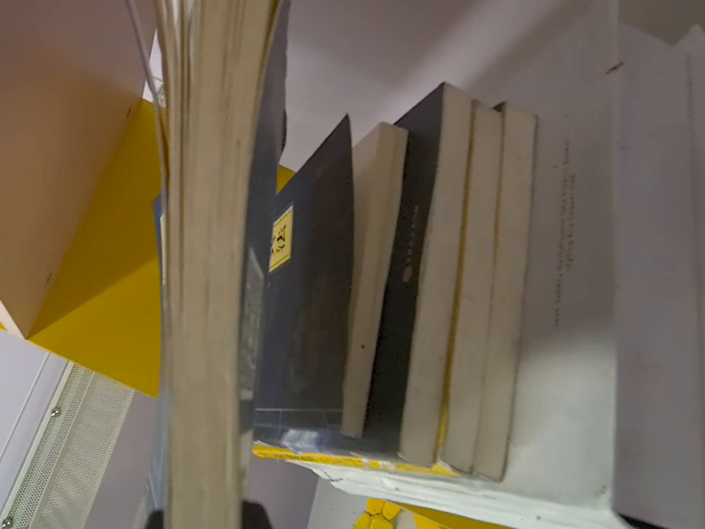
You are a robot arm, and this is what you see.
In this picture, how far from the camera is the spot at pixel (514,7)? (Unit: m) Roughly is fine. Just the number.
0.41

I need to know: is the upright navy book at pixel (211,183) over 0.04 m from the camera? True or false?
true

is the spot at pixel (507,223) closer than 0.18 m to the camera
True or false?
false

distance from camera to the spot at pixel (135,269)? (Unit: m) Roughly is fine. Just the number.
0.36

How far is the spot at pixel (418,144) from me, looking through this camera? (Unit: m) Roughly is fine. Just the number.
0.25

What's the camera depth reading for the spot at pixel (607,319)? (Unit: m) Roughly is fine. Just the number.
0.19

